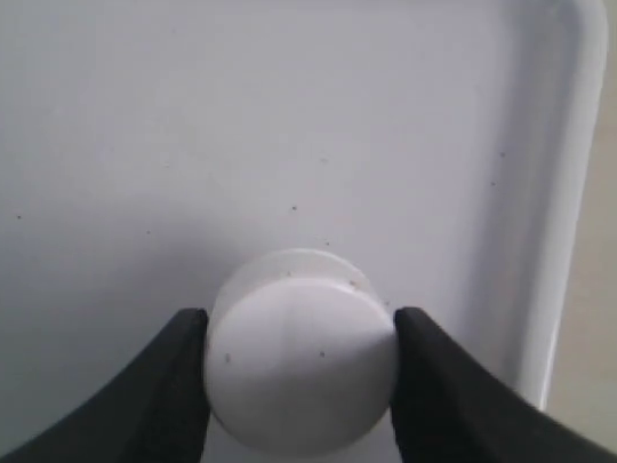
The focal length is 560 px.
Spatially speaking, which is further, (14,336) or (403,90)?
(14,336)

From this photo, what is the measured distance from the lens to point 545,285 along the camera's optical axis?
0.141 meters

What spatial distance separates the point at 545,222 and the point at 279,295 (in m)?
0.080

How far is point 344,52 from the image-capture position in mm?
173

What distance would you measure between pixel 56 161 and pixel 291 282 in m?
0.137

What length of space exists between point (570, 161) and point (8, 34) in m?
0.214

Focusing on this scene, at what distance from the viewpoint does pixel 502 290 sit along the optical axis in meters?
0.137

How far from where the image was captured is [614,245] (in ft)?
0.456

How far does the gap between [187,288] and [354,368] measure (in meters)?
0.089

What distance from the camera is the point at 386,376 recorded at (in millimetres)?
102

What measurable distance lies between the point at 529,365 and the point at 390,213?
50 millimetres

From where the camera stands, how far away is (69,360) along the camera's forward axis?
17.6cm

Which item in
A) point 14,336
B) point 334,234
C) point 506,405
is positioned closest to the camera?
point 506,405

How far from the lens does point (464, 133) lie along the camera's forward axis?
6.09 inches

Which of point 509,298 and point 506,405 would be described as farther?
point 509,298

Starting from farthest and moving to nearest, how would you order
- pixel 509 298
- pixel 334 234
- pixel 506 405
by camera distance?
1. pixel 334 234
2. pixel 509 298
3. pixel 506 405

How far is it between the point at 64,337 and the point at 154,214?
4.7cm

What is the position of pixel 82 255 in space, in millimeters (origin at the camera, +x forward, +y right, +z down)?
(185, -74, 8)

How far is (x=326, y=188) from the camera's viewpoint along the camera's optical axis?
0.164 m

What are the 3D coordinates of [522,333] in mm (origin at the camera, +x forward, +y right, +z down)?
(138, 51, 24)

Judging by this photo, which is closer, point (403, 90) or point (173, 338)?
point (173, 338)

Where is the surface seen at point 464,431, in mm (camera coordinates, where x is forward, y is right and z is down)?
(77, 20, 26)

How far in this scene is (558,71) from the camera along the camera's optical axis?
0.152 meters
